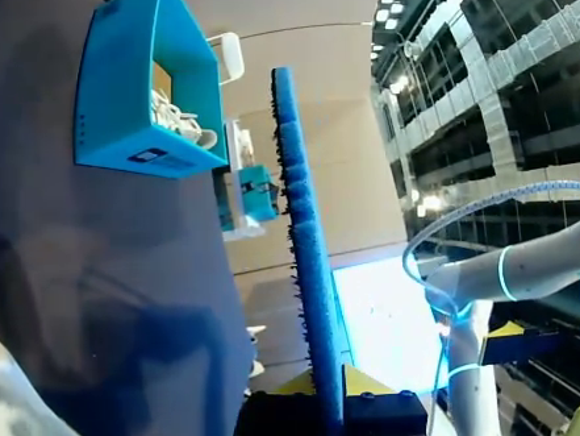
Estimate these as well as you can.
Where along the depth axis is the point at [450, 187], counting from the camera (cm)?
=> Maybe 506.7 cm.
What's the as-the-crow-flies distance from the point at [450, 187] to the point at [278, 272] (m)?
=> Straight line: 4.514 m.
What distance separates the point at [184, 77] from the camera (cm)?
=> That's 64.9 cm.
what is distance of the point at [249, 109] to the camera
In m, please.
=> Approximately 2.650 m.
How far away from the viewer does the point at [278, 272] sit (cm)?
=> Estimated at 230.0 cm.
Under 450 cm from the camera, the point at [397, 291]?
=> yes
